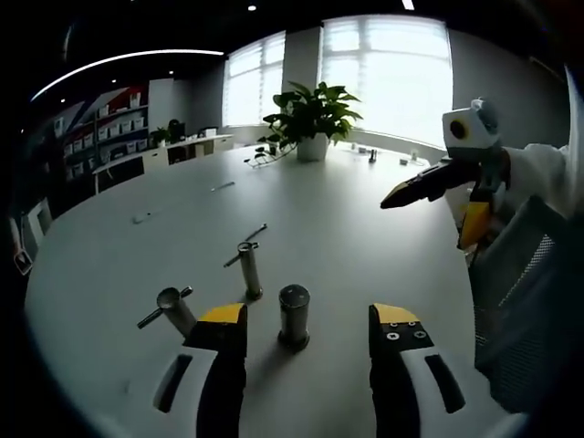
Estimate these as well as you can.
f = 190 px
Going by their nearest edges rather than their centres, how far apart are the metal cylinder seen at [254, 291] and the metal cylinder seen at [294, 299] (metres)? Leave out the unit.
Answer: 0.052
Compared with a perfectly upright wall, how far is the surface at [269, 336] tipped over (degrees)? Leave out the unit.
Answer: 90
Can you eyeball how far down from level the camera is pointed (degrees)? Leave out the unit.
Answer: 28
